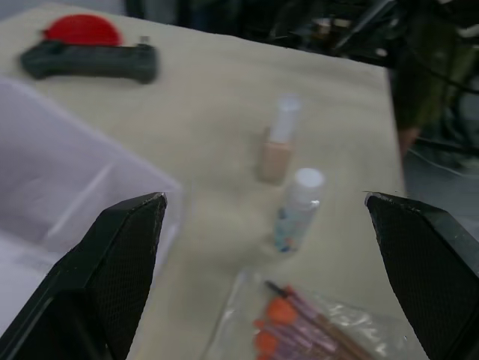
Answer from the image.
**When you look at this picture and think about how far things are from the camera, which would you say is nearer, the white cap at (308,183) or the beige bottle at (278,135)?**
white cap

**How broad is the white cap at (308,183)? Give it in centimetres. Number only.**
2.3

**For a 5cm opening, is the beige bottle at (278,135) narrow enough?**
Yes.

